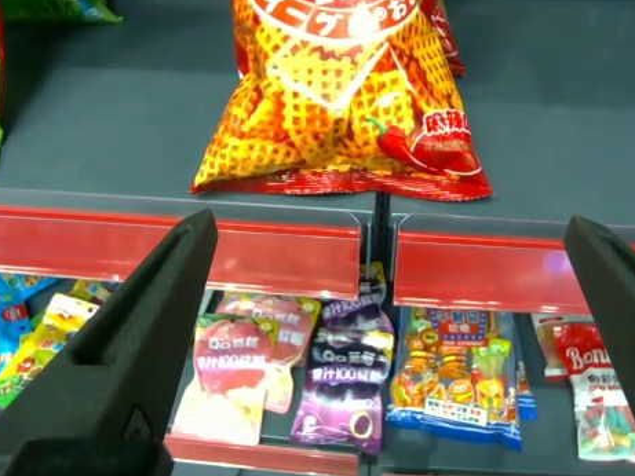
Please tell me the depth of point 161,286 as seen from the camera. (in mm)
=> about 98mm
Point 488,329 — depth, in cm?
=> about 57.9cm
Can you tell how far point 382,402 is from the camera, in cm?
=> about 55.0cm
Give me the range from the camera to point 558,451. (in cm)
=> about 50.9cm
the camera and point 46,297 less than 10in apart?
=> no
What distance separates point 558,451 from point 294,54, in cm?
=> about 54.4cm
